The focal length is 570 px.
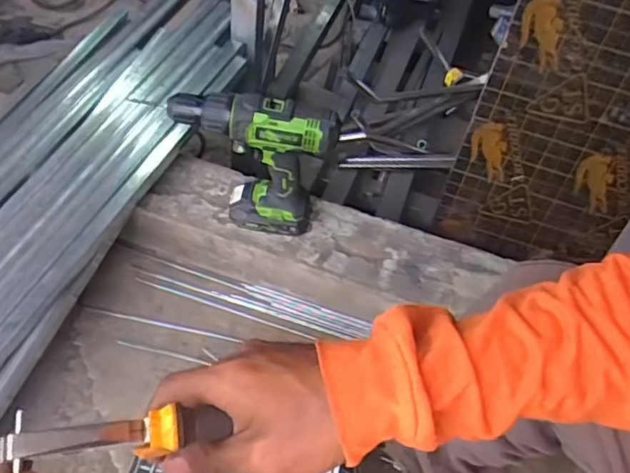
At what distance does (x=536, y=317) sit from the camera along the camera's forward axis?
0.330 meters

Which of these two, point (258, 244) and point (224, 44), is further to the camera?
point (224, 44)

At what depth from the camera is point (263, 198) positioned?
0.887 m

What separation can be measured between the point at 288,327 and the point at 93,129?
18.19 inches

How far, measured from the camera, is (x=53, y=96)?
102.4 cm

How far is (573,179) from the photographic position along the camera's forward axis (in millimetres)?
915

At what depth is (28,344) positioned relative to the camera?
76.5cm

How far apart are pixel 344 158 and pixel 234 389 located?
3.210 ft

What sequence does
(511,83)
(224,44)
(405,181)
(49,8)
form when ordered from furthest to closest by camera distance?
(49,8)
(405,181)
(224,44)
(511,83)

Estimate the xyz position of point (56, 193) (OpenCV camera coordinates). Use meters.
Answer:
(-0.393, -0.066, 0.866)

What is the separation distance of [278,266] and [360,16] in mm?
1238

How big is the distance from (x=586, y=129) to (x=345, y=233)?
400 mm

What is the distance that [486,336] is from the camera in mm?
316

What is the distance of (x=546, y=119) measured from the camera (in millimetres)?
867

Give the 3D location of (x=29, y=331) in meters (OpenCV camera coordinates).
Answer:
(-0.384, 0.127, 0.766)

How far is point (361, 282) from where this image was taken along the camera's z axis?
0.878 meters

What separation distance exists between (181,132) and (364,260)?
1.142 ft

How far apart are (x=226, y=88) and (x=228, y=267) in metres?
0.352

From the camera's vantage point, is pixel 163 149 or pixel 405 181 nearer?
pixel 163 149

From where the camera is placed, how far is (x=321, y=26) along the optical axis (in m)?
1.771

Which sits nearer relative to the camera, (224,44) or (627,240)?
(627,240)

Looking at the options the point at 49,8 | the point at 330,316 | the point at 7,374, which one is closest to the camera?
the point at 7,374

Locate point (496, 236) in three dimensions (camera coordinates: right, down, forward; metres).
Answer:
(0.325, -0.001, 1.016)
